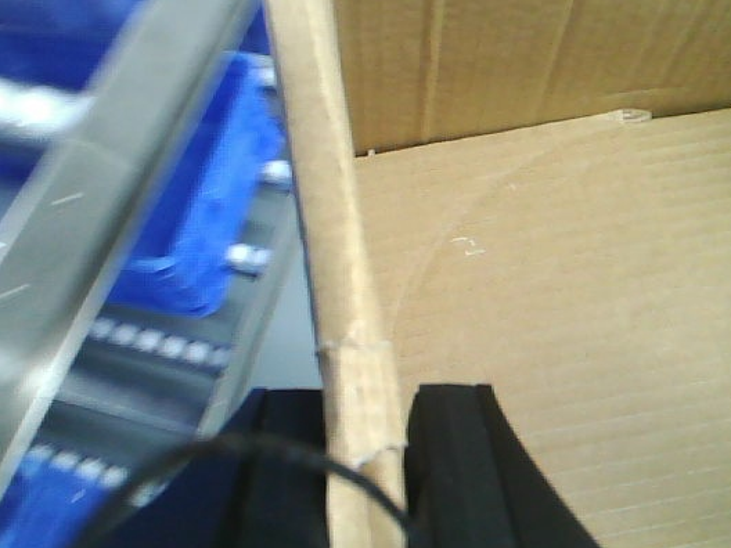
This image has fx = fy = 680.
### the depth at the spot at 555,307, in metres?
0.301

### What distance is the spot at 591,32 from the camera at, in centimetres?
27.9

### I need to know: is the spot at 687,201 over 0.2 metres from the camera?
yes

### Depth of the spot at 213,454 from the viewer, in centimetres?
8.6

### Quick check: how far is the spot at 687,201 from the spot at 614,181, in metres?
0.034

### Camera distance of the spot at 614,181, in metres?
0.327

